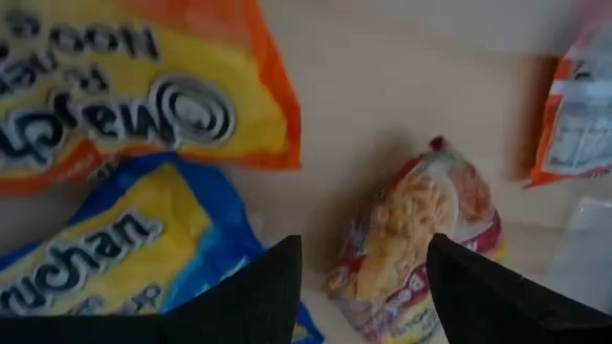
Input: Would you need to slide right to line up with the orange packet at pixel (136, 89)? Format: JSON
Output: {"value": false}
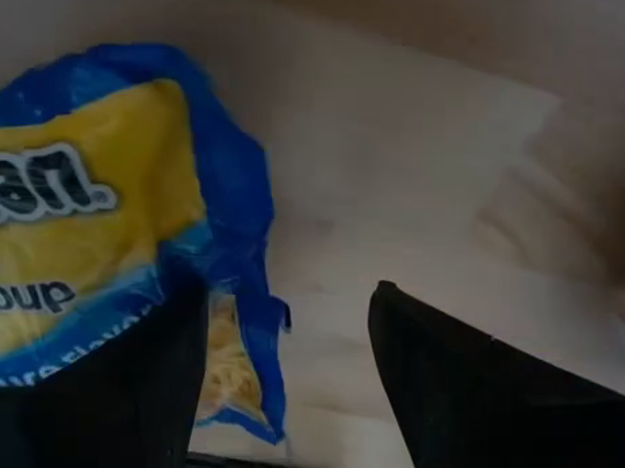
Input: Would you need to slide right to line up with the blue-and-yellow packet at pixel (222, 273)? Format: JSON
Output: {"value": false}
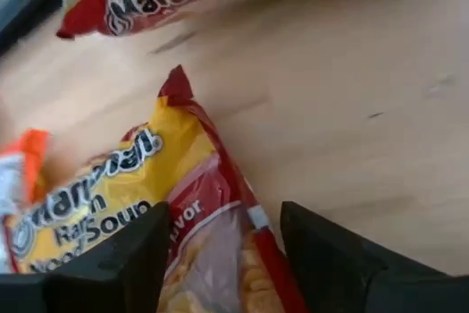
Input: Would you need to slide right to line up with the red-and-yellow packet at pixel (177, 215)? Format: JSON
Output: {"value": false}
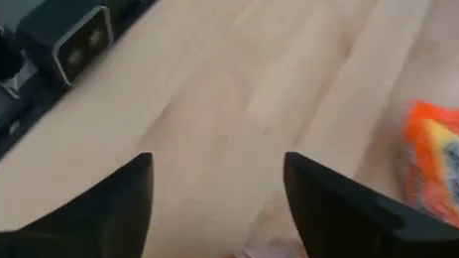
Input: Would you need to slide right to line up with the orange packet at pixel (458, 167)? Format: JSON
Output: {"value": true}
